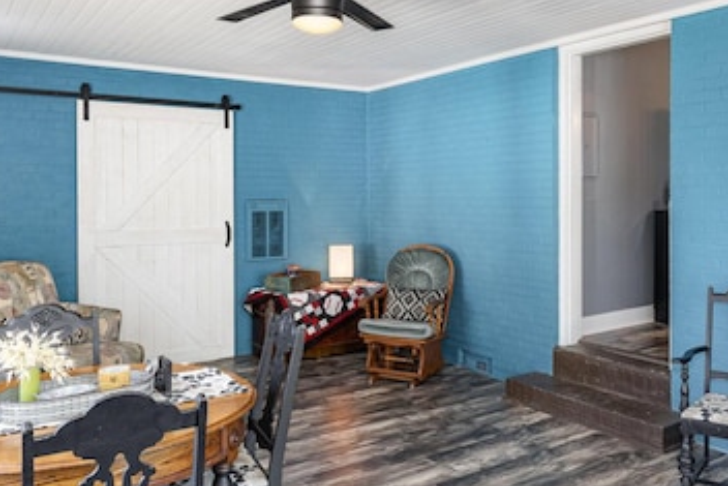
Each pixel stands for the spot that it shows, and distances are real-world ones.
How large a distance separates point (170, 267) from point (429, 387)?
8.20 feet

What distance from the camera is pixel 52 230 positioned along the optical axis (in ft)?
19.2

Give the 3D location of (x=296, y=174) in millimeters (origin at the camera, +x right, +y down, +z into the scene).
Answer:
(-633, -663, 6907)

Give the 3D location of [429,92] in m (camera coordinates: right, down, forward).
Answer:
(0.60, -1.38, 6.39)

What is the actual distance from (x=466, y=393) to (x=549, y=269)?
3.65ft

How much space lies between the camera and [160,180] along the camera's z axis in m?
6.25

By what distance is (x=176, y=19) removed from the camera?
4.53 metres

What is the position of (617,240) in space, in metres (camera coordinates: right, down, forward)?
(2.13, -0.02, 5.85)

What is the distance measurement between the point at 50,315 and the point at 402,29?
281cm

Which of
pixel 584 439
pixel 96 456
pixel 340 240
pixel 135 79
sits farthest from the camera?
pixel 340 240

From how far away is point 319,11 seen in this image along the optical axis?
2823 millimetres

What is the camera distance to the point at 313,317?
20.4ft

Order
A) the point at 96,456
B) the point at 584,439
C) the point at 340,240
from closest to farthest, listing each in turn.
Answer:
the point at 96,456, the point at 584,439, the point at 340,240

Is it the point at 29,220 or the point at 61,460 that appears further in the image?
the point at 29,220

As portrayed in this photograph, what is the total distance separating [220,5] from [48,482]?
289 centimetres

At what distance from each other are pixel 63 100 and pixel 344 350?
3162 mm

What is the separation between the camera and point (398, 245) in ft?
22.8

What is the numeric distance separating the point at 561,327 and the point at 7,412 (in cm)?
378

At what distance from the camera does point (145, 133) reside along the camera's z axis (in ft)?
20.3

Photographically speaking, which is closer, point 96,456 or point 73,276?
point 96,456

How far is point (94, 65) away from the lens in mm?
5935

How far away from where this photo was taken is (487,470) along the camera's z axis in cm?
387

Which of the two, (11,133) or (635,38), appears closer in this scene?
(635,38)
